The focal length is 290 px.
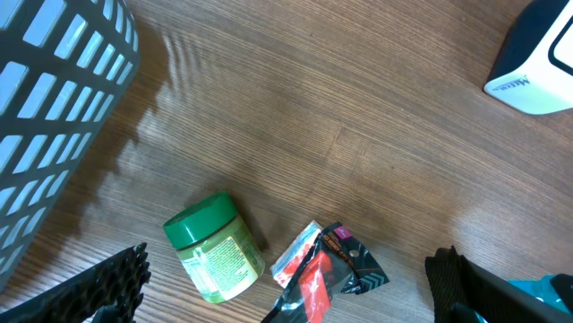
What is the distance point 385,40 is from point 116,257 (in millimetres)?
334

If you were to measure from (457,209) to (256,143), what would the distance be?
0.258 meters

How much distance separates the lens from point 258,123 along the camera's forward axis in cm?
31.0

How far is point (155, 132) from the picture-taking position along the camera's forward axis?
0.963 ft

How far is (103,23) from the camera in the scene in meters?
0.172

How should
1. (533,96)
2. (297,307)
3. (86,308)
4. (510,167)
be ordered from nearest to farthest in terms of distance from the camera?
(86,308), (297,307), (533,96), (510,167)

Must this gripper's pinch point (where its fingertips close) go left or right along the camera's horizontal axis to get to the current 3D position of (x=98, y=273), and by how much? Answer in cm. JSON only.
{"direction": "left", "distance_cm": 4.9}

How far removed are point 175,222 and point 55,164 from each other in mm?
96

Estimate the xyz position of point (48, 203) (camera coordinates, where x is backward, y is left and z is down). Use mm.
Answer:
(-241, 199, 34)

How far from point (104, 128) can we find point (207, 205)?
0.137 metres

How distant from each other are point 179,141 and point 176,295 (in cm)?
16.4

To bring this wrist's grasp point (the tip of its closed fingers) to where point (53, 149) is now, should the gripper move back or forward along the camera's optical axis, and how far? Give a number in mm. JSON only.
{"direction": "forward", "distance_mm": 98}

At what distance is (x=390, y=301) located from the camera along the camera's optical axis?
1.143 ft

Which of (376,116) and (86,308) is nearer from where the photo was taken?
(86,308)

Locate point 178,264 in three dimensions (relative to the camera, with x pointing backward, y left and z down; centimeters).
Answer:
(-30.5, 11.4, 10.7)

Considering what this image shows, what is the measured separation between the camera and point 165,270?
304 mm

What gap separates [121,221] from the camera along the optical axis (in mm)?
294

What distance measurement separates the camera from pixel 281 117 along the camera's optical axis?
0.313 meters

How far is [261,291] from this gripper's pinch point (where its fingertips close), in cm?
25.3

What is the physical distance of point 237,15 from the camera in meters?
0.299

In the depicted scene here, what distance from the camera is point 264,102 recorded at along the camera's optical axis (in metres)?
0.309

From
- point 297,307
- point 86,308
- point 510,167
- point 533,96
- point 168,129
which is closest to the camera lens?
point 86,308

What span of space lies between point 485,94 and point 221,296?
372mm

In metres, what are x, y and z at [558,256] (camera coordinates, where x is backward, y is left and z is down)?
(-0.383, -0.362, 0.125)

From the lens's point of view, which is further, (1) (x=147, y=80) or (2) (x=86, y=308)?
(1) (x=147, y=80)

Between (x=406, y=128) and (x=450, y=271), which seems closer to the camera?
(x=450, y=271)

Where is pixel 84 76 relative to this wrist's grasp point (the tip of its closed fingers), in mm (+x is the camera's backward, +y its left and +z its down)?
(-86, 126, -88)
